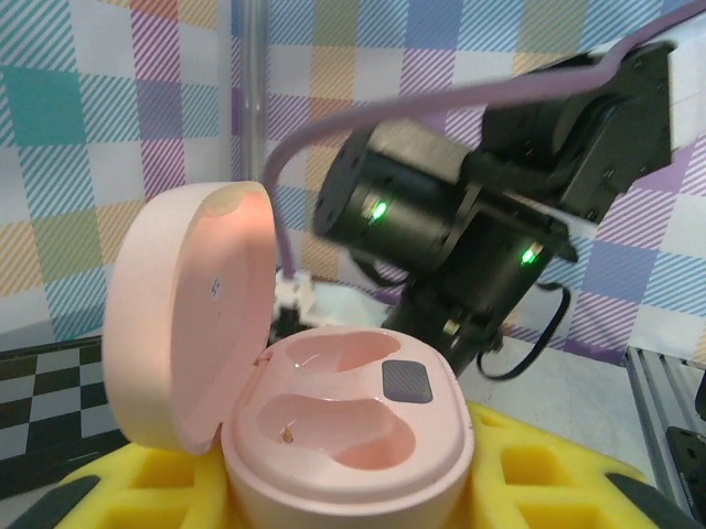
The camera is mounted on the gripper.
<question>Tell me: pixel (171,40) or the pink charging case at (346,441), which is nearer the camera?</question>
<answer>pink charging case at (346,441)</answer>
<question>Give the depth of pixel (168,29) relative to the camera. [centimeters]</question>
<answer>65.6</answer>
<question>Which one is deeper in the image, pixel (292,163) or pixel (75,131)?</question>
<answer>pixel (292,163)</answer>
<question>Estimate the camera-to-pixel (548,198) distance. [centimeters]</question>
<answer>19.8</answer>
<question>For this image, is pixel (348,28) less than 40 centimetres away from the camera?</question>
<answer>No</answer>
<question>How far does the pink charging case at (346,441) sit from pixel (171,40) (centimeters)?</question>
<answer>76.1</answer>
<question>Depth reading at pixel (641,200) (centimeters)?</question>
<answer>63.8</answer>
